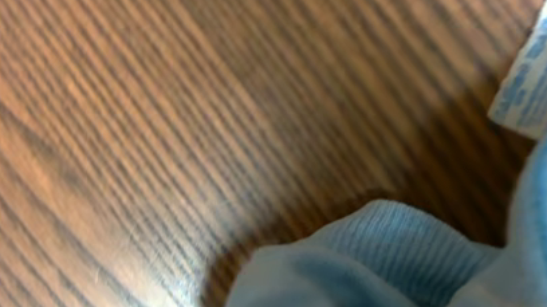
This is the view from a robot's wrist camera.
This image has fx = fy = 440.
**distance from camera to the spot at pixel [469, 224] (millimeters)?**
91 mm

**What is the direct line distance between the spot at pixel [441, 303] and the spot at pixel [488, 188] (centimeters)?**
2.5 cm

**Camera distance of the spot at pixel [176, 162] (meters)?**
0.105 m

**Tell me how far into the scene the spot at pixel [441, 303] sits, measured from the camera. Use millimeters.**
86 mm

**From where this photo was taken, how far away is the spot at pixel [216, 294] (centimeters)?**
10.4 cm

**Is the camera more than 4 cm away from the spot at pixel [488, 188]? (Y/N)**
Y

